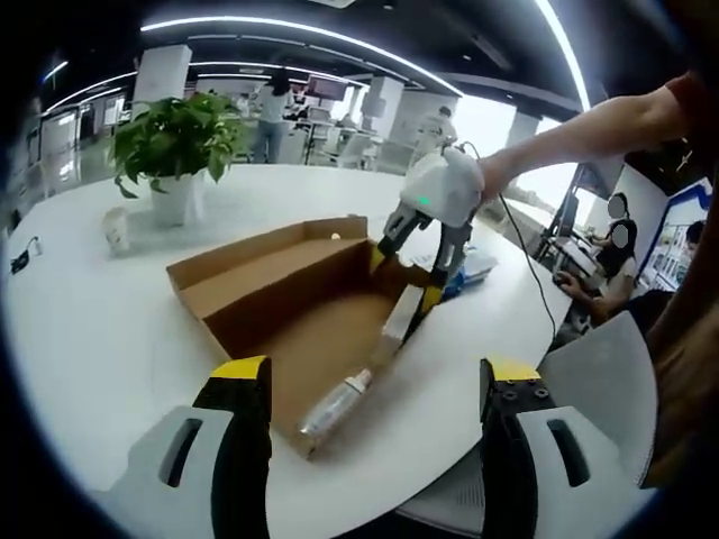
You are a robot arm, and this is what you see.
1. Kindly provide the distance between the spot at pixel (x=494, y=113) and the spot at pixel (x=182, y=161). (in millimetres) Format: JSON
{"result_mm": 6073}
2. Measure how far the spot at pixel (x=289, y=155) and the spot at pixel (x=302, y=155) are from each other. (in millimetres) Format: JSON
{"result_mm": 214}
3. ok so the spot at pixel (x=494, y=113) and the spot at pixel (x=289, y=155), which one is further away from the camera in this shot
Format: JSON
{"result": "spot at pixel (x=494, y=113)"}
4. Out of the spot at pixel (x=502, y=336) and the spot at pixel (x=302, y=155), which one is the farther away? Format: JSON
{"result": "spot at pixel (x=302, y=155)"}
